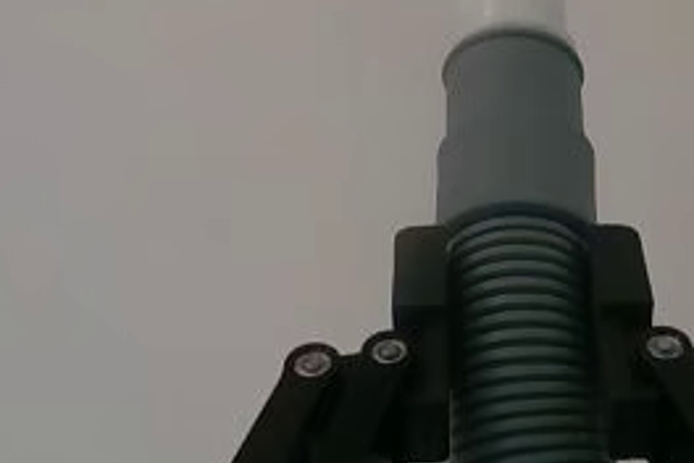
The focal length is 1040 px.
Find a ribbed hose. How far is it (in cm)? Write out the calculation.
Location: (527, 406)
Opposite edges: (458, 347), (587, 347)
Size in pixels = 587 - 458 = 129 px
Physical size ≈ 1.8 cm
Distance from the camera = focal length · physical size / size in pixels = 1040 · 1.8 / 129 = 14.5 cm
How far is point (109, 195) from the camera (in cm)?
48.2
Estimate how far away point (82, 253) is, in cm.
47.1
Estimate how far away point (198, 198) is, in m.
0.487
